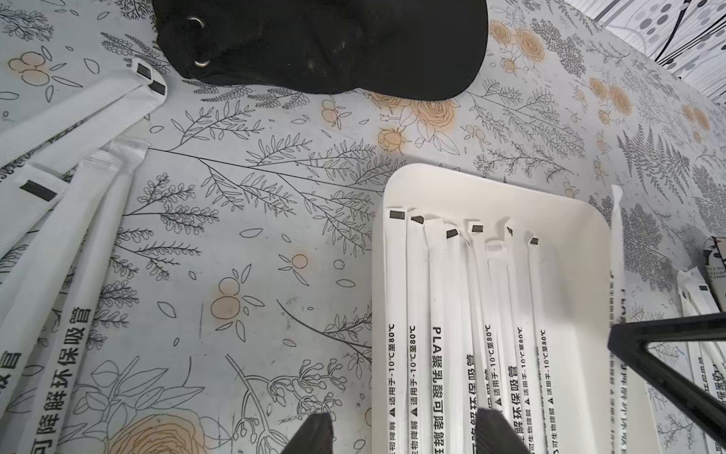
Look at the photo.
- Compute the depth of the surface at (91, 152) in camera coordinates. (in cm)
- Around 16.7 centimeters.
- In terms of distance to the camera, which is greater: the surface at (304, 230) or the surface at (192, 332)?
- The surface at (304, 230).
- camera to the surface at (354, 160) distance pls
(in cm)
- Around 21.6 centimeters.
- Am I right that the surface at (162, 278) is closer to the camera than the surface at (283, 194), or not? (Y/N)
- Y.
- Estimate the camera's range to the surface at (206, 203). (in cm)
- Around 17.8 centimeters.
